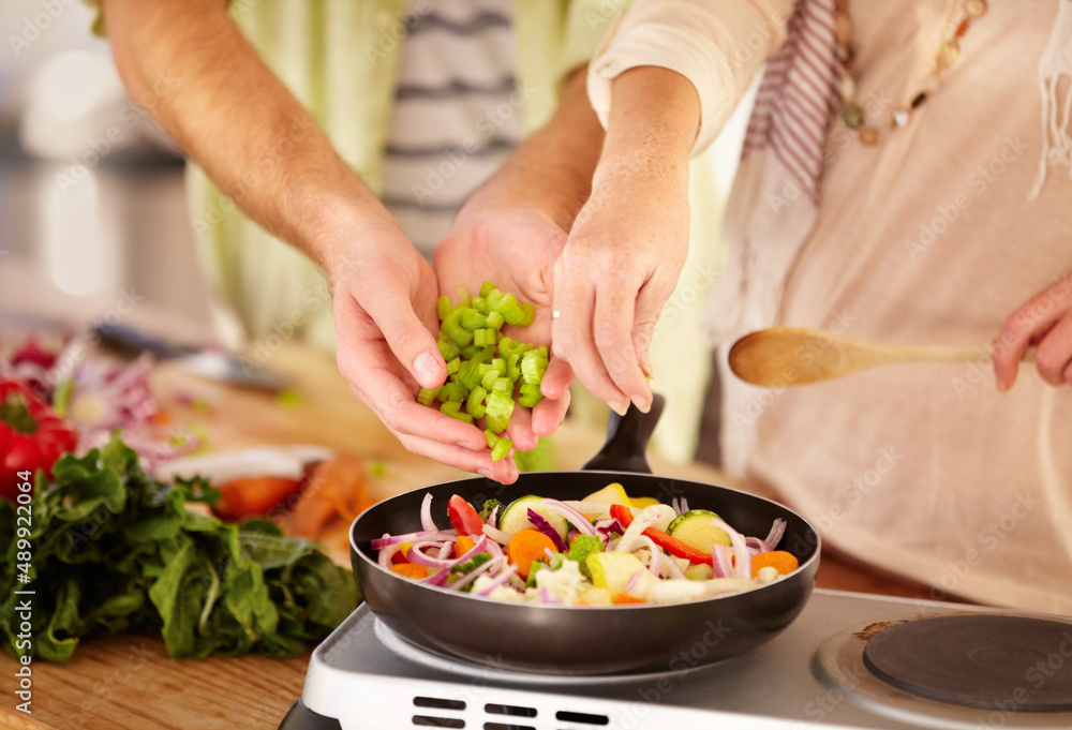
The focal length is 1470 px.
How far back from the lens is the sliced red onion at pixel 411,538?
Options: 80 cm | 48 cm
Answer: 80 cm
